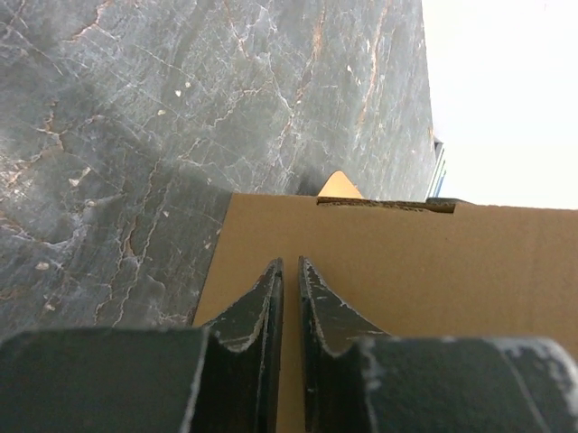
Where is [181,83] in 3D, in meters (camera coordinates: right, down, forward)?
(-0.052, -0.061, 0.162)

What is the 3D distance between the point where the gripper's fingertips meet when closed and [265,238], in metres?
0.04

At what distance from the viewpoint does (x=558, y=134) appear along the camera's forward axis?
0.56 meters

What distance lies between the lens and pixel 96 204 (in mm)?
136

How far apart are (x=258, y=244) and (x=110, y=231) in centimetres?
7.0

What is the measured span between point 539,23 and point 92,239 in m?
0.56

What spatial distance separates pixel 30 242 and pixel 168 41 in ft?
0.32

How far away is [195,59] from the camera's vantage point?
16.6 cm

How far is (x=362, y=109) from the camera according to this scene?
336mm

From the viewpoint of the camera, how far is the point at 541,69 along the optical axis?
0.49 m

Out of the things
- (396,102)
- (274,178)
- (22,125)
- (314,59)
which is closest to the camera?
(22,125)

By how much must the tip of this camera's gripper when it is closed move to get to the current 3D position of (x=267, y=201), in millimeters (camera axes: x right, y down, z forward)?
(-12, -28, 39)

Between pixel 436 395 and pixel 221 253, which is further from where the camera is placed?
pixel 221 253

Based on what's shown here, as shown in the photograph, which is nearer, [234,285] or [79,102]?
[79,102]

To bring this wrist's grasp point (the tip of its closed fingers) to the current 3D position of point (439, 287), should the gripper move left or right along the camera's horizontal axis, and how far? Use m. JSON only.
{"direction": "right", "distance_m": 0.056}

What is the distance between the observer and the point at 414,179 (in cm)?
52.5

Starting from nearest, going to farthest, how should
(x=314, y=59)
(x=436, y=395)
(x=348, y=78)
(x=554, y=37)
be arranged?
(x=436, y=395)
(x=314, y=59)
(x=348, y=78)
(x=554, y=37)

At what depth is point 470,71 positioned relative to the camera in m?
0.52

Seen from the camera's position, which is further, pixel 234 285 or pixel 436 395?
pixel 234 285

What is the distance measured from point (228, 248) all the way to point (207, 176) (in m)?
0.04

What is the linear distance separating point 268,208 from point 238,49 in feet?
0.29

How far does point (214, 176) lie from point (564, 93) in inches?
21.69

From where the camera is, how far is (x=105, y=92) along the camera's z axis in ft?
0.44

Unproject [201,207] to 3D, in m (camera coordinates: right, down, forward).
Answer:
(-0.048, -0.005, 0.182)

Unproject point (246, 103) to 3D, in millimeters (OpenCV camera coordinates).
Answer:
(-27, -64, 200)

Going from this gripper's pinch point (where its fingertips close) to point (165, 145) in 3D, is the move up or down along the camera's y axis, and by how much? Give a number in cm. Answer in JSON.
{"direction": "up", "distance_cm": 5.2}

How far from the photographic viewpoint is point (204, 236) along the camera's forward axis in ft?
0.61
